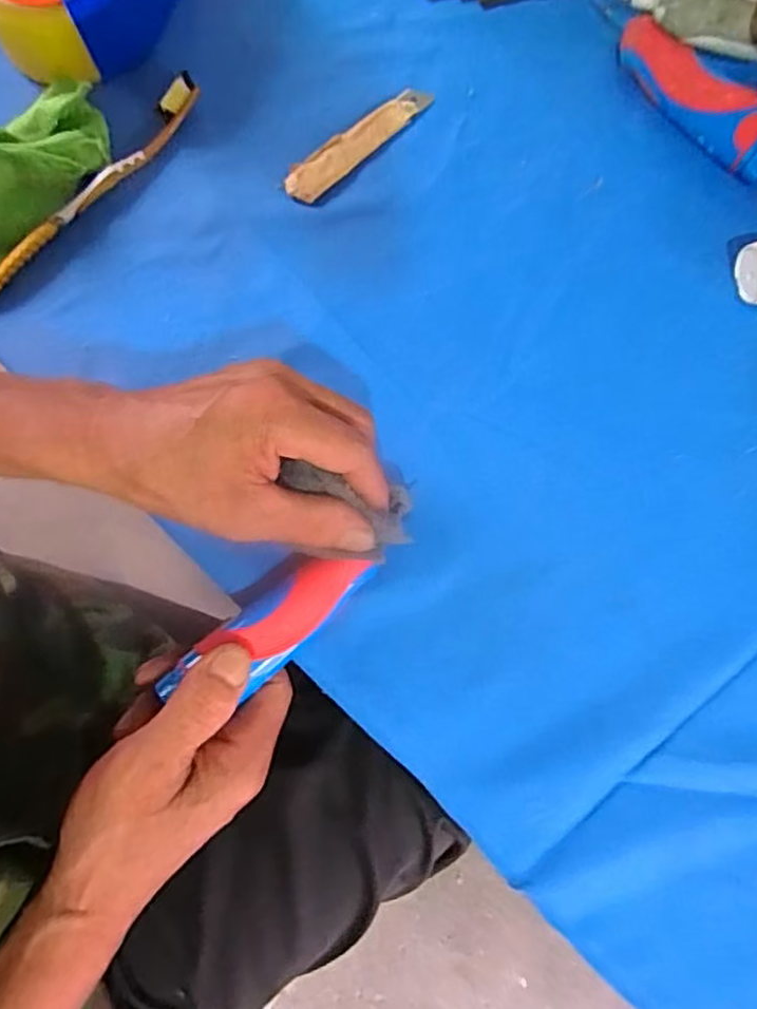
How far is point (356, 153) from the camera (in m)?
0.41
